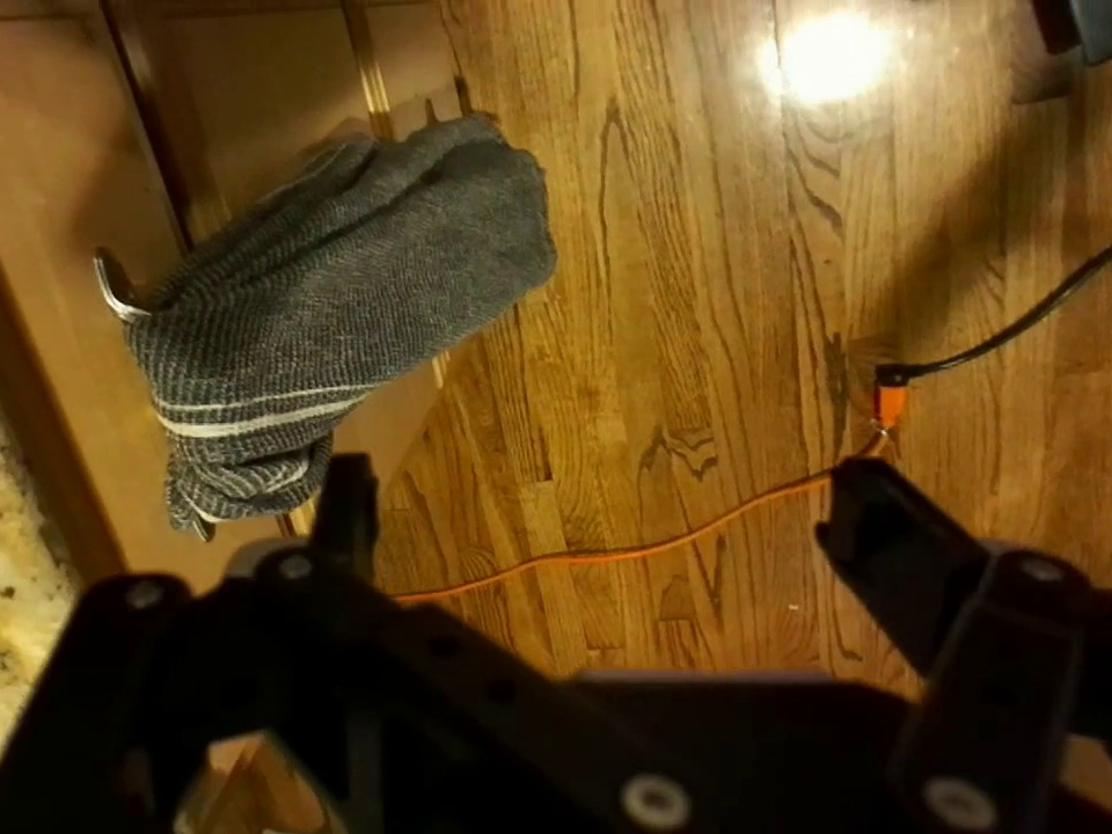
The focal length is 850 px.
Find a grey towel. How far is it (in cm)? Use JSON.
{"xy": [392, 250], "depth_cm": 44.3}
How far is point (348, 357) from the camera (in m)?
0.40
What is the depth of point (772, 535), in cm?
118.0
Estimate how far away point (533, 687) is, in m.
0.09
